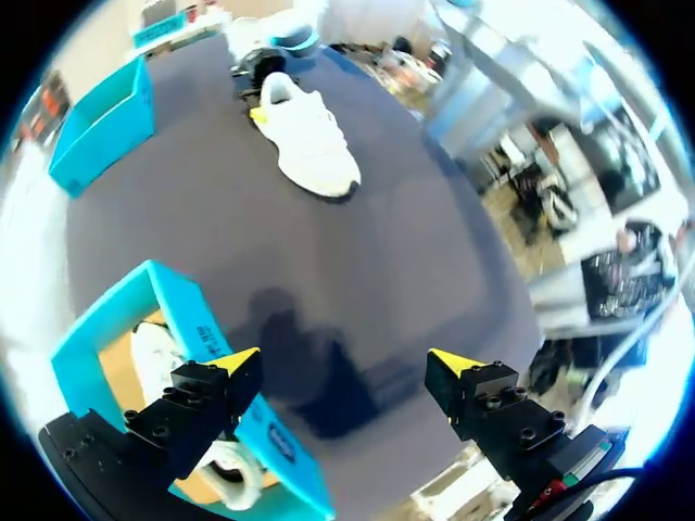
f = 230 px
what depth is the point at (502, 424) at
Answer: The camera is 43mm from the point at (502, 424).
Quick one: the point at (460, 382) nearer the lens than the point at (245, 330)?
Answer: yes
Judging from the image, how far is the point at (255, 252) from the point at (425, 365)?
Answer: Roughly 350mm.
Given the point at (255, 252) and the point at (493, 325), return the one closer to the camera.
Answer: Going with the point at (255, 252).
Need the closer of the point at (425, 365) and the point at (432, 172) to the camera.
Answer: the point at (425, 365)
what is distance between the point at (432, 172) and the point at (460, 382)
Answer: My estimate is 518mm.
Calculate the distance from the point at (245, 330) to the point at (493, 325).
Answer: The distance is about 502mm.
